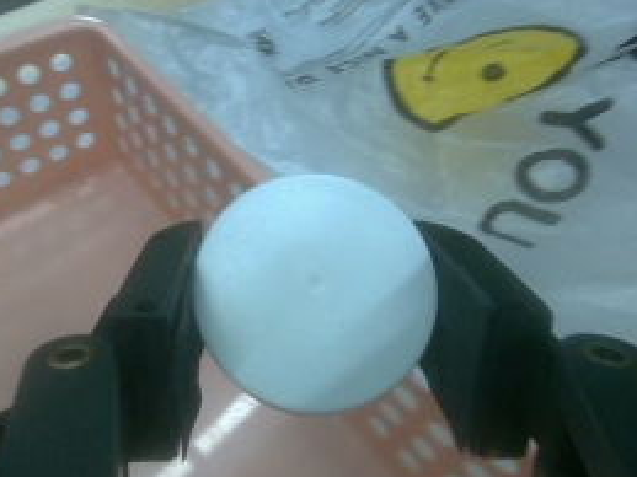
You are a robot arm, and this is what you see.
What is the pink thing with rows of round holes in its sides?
It is a pink plastic basket.
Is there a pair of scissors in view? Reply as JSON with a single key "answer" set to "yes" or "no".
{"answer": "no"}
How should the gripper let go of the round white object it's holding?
Lower it gently, then open the jaws slowly.
Estimate how far the surface at x=72, y=60 lies from the bag at x=593, y=121 in the physical scene. Reply in plain English.
Going straight from the bag at x=593, y=121 to the surface at x=72, y=60 covers 30.5 centimeters.
